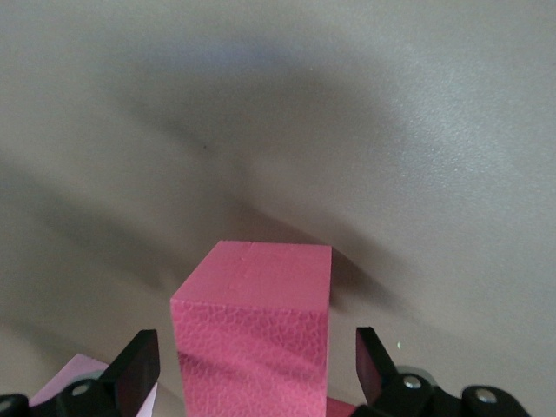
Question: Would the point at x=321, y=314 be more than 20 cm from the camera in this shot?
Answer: No

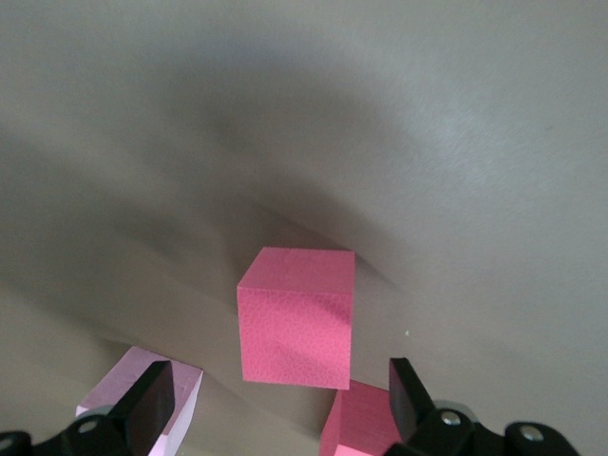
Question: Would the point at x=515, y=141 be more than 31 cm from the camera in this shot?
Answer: No

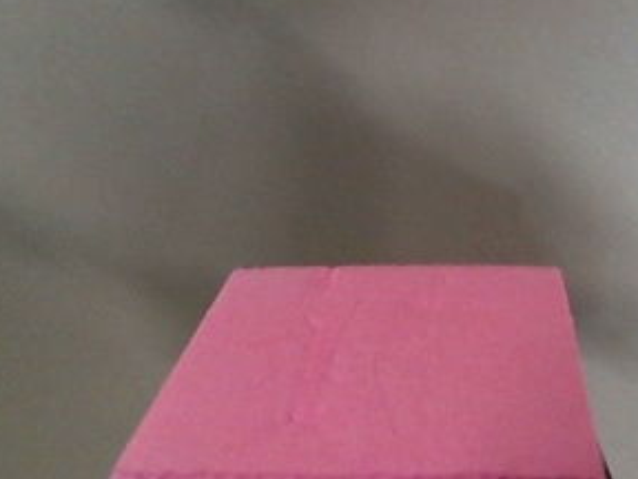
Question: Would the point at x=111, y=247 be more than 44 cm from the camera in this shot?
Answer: No

